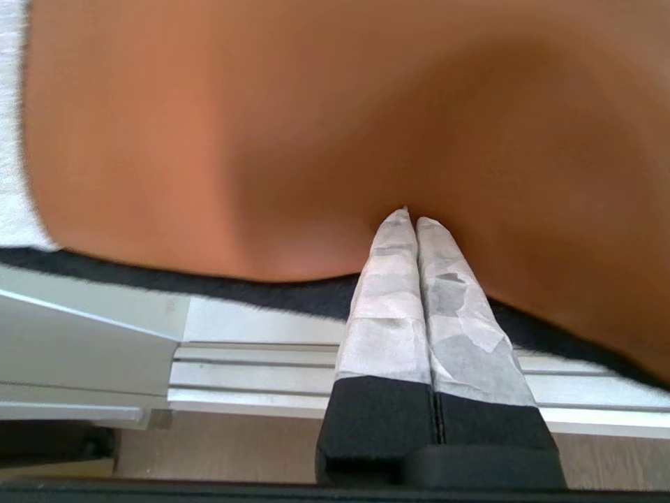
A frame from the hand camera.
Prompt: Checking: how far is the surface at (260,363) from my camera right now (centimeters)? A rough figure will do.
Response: 70 centimeters

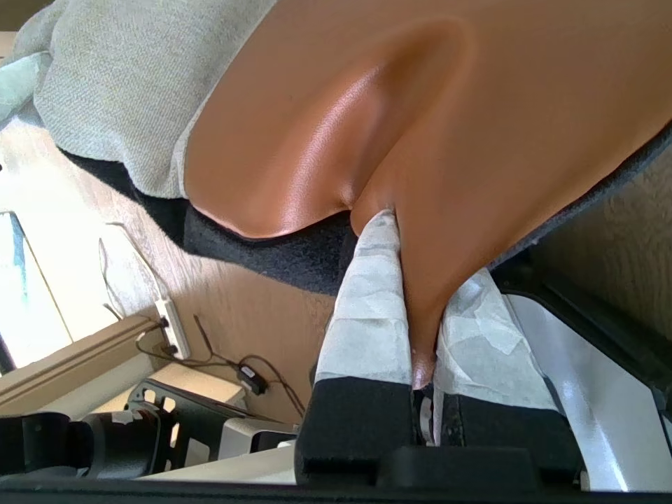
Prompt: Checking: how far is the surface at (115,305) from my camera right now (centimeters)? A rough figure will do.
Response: 168 centimeters

